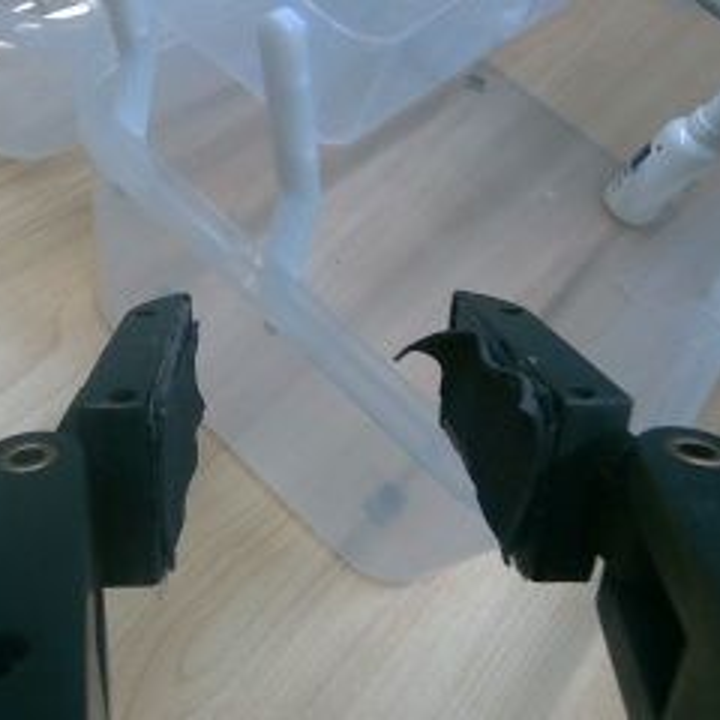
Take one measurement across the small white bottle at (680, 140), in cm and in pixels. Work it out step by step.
Real size ≈ 2.8 cm
Endpoints: (666, 126), (706, 166)
Size in the image = √((706 - 666)² + (166 - 126)²) = 57 px
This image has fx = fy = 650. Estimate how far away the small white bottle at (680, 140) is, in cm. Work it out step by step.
Depth = focal length × real size / size in the image = 650 × 2.8 / 57 = 31.9 cm
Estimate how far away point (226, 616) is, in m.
0.213
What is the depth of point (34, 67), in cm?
31.5
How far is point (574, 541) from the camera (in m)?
0.083
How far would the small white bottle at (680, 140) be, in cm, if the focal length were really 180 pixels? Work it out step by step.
Depth = focal length × real size / size in the image = 180 × 2.8 / 57 = 8.8 cm
